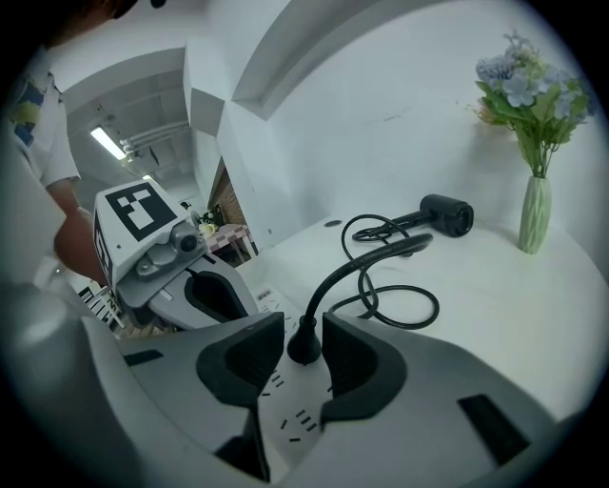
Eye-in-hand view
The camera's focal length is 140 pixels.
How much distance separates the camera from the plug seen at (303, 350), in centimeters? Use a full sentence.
From where the picture was taken, the plug seen at (303, 350) is about 10.0 cm away.
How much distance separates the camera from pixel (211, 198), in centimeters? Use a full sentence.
From where the picture was taken, pixel (211, 198) is about 292.2 cm away.
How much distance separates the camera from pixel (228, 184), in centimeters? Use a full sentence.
From where the picture was taken, pixel (228, 184) is about 172.2 cm away.
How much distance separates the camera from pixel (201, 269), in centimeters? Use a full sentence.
From where the picture was taken, pixel (201, 269) is about 13.6 cm away.
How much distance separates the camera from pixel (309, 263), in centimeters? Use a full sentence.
From where the picture was taken, pixel (309, 263) is about 32.2 cm away.
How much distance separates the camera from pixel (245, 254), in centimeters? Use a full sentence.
From where the picture was taken, pixel (245, 254) is about 265.7 cm away.
